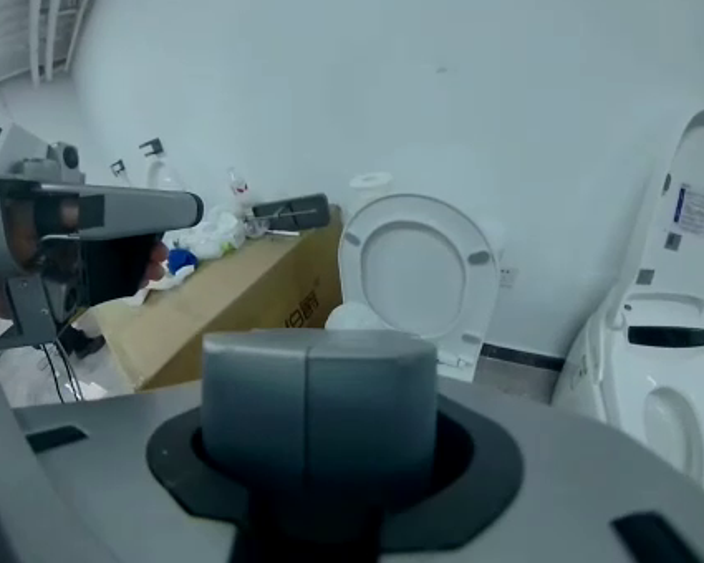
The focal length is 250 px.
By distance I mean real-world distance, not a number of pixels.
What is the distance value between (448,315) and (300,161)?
717 mm

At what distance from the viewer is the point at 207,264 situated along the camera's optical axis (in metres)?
0.728

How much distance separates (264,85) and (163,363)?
0.915 metres

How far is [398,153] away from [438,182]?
14.6 centimetres

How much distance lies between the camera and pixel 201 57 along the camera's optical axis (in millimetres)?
704

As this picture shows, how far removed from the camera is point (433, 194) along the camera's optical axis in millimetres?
693

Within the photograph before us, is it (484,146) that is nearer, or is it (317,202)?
(484,146)

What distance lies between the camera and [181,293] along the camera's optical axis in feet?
2.016

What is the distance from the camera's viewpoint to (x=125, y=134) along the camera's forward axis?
139.6 cm

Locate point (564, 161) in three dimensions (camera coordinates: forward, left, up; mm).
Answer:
(467, -528, 275)

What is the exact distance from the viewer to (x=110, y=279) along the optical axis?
0.442 feet

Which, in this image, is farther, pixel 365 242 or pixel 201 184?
pixel 201 184

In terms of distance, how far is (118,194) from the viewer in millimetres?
98

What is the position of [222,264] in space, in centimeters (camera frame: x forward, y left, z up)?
(71.1, 39.6, 4.6)

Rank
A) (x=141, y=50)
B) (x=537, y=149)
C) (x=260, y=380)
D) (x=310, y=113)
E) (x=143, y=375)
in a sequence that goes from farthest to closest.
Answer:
1. (x=141, y=50)
2. (x=310, y=113)
3. (x=537, y=149)
4. (x=143, y=375)
5. (x=260, y=380)

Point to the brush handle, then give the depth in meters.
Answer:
(292, 214), 0.793 meters

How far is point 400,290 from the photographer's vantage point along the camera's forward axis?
586mm

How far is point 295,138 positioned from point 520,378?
50.14 inches
